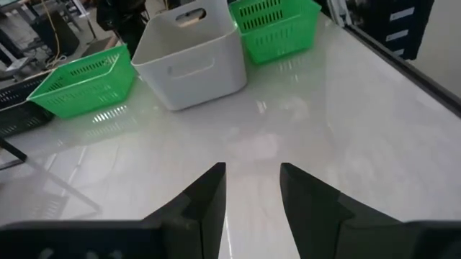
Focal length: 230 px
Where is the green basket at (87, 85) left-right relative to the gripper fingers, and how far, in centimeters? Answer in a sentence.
The off-center distance of the green basket at (87, 85) from the gripper centerline is 23.4cm left.
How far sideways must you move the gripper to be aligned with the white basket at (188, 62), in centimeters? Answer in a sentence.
To be in line with the white basket at (188, 62), the fingertips should slide 6.2cm left.
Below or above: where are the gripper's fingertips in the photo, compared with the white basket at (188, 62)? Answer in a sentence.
The gripper's fingertips appear below the white basket at (188, 62) in the photo.
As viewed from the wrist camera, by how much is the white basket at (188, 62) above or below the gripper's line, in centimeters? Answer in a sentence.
Measured in the wrist cam image, the white basket at (188, 62)'s vertical distance from the end effector's aim line is 3.9cm up.
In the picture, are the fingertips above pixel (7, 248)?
Yes.
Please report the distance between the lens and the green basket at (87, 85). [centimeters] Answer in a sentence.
In camera coordinates, the green basket at (87, 85) has a depth of 35.6cm.
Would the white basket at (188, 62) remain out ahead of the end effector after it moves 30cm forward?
No
